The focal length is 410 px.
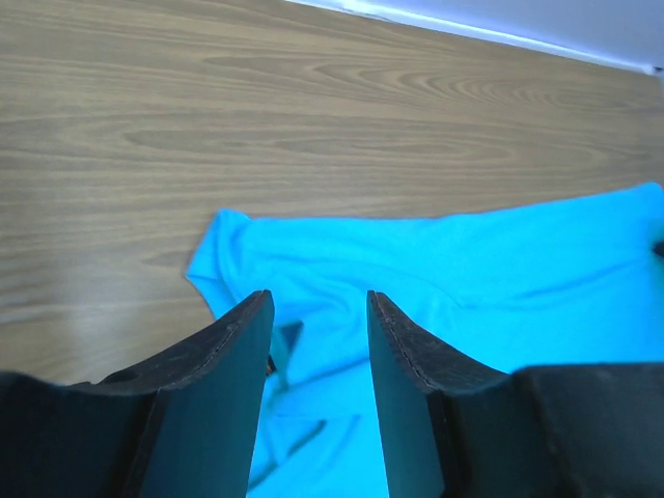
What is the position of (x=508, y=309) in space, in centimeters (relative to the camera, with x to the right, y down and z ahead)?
(18.0, 5.7, 41.9)

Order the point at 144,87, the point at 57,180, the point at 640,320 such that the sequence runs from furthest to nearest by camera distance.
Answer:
the point at 640,320 > the point at 144,87 > the point at 57,180

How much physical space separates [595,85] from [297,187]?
47.3 centimetres

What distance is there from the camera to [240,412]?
0.099m

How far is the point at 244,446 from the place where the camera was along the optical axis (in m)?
0.103

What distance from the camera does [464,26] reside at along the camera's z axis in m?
0.461

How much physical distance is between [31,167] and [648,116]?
0.758 meters

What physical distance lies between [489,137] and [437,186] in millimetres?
102

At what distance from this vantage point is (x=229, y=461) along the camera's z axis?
0.294ft

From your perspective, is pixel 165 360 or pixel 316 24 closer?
pixel 165 360

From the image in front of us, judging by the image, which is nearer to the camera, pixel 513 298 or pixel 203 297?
pixel 203 297

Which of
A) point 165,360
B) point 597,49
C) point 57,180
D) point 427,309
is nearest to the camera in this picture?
point 165,360

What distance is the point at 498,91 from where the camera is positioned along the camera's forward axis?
469 millimetres

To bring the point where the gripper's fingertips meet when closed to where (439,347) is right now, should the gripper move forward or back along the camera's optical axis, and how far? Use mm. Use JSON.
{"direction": "back", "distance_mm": 59}

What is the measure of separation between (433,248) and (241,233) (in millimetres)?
180

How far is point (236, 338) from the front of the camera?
0.097 meters

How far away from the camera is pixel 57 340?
0.854 feet

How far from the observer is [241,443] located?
3.91 inches

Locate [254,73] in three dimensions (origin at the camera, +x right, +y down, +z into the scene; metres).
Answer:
(-0.069, -0.156, 0.347)

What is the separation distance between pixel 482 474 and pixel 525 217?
17.93 inches

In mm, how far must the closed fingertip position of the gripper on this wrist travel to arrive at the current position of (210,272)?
175

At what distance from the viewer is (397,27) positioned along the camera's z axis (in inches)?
16.57

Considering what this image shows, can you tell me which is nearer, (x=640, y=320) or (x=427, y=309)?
(x=427, y=309)

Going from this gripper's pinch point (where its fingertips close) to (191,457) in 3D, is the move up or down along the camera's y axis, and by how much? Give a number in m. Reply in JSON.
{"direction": "down", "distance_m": 0.018}

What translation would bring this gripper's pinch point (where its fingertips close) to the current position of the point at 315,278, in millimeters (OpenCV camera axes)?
(-10, 3, 178)

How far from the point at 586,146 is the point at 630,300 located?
0.203m

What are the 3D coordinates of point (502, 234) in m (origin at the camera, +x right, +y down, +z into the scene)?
(0.177, -0.021, 0.428)
